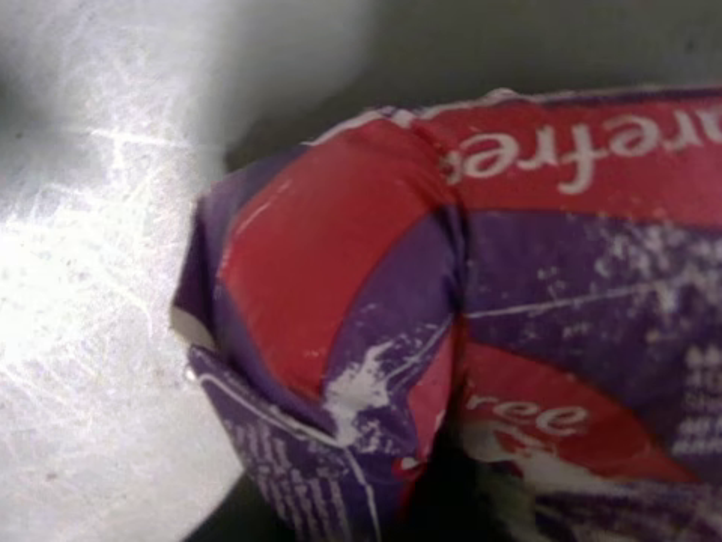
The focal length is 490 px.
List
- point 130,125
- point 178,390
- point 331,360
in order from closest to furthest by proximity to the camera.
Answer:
point 331,360
point 130,125
point 178,390

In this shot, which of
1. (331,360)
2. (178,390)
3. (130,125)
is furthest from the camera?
(178,390)

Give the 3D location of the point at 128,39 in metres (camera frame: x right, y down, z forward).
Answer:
(-0.036, -0.036, 0.074)

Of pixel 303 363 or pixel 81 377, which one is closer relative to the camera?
pixel 303 363

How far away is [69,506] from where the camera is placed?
4.40 inches

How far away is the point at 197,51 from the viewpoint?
3.05 inches

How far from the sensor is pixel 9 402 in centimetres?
9.8

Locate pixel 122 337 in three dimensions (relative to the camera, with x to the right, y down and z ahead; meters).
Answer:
(-0.048, 0.014, 0.097)

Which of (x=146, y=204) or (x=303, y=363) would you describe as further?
(x=146, y=204)

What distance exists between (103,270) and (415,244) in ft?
0.21

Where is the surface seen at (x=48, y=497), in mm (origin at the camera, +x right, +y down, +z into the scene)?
(-72, 52, 110)

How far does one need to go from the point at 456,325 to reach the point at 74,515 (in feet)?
0.36

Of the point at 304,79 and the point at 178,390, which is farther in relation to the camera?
the point at 178,390

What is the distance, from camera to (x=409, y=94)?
0.09 m

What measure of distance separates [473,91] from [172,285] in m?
0.07

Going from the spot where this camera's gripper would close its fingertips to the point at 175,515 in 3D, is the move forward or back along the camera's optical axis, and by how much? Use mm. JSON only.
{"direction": "forward", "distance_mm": 24}

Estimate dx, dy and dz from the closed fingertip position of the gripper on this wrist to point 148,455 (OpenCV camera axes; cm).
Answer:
(-4.5, 0.8, 1.5)

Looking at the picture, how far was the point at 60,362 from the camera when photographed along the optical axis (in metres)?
0.10

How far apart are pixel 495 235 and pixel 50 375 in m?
0.09

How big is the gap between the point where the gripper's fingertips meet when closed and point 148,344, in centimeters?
4.4

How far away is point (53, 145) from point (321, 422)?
0.06 metres

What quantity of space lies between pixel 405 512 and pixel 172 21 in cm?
8.0

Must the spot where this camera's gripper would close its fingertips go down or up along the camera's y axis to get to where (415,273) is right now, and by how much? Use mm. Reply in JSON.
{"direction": "up", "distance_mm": 34}

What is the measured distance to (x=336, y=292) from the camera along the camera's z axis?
0.06m

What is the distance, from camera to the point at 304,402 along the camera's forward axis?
61 mm

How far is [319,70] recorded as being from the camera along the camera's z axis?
83 millimetres

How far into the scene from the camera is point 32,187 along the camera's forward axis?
8.1 centimetres
